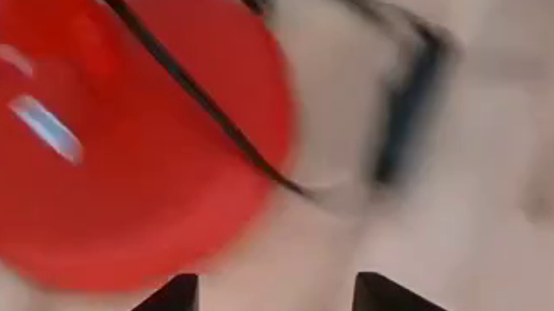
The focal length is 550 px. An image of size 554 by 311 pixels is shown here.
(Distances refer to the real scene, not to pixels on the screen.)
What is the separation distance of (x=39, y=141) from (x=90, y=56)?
0.039m

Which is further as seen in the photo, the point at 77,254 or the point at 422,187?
the point at 422,187

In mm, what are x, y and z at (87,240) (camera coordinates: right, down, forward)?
(-66, 29, 184)

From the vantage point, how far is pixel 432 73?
0.698 feet

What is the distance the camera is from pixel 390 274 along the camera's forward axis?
19.0 centimetres

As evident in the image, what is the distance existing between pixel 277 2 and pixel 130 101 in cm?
9.9

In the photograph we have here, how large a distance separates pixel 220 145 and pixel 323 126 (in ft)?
0.164

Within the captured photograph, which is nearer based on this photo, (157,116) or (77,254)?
(77,254)

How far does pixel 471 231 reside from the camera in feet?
0.637

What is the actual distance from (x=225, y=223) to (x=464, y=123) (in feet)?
0.337

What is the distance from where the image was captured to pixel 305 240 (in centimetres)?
20.1

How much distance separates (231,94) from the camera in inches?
8.39

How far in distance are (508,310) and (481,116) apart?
7.8 centimetres

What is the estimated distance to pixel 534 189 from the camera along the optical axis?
200mm

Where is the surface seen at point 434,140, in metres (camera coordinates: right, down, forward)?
(0.060, -0.005, 0.219)

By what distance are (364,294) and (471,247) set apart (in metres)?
0.107

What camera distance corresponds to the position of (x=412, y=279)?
18.7cm

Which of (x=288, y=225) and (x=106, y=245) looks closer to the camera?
(x=106, y=245)

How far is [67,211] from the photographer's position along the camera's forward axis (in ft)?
0.628

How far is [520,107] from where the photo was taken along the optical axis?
221 mm

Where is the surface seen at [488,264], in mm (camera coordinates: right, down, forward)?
(71, 37, 187)
